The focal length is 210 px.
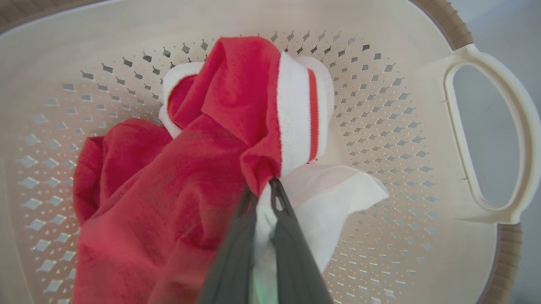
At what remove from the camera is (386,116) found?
0.547 feet

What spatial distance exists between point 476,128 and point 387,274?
0.25m

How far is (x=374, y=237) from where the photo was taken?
189mm

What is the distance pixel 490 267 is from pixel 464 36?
13.7 cm

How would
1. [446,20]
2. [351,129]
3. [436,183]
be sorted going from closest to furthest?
1. [446,20]
2. [436,183]
3. [351,129]

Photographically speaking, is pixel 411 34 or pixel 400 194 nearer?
pixel 411 34

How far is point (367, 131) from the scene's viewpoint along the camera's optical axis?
0.19 m

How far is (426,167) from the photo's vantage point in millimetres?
150

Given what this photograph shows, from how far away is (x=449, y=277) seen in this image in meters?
0.14

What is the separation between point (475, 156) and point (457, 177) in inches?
7.81

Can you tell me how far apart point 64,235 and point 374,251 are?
235 millimetres

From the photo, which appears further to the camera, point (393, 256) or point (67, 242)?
point (393, 256)

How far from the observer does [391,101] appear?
0.16m

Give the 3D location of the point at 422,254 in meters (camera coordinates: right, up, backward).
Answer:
(0.115, -0.081, -0.153)

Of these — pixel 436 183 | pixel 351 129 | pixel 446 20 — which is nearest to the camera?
pixel 446 20

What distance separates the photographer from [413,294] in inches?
5.78

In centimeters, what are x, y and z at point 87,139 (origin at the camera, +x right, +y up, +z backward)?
(-12.5, 0.6, -13.6)

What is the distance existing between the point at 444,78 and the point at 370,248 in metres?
0.15

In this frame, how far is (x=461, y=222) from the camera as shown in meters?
0.13

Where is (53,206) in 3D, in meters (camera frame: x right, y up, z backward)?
(-0.135, -0.036, -0.121)

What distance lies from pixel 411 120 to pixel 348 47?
0.231 feet

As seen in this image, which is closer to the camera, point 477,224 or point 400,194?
point 477,224

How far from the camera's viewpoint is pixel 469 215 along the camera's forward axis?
13.0 centimetres
